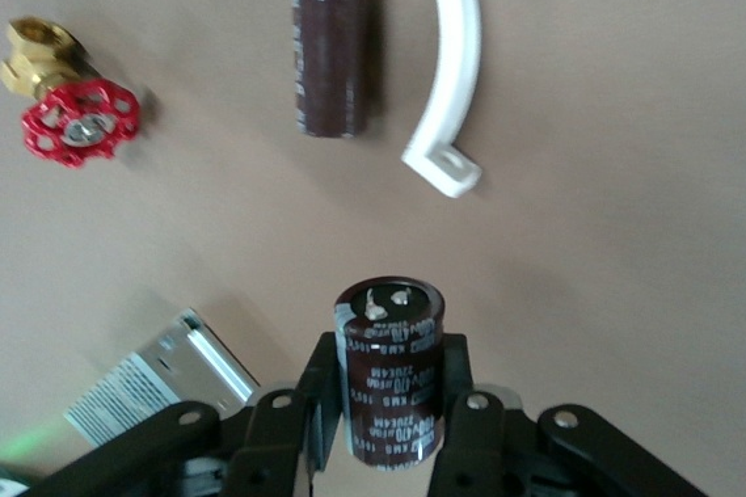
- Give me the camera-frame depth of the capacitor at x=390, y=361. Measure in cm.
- That's 12.7 centimeters.
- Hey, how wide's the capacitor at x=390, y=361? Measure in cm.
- 2.7 centimeters
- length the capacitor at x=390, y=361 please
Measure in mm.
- Maybe 52 millimeters.
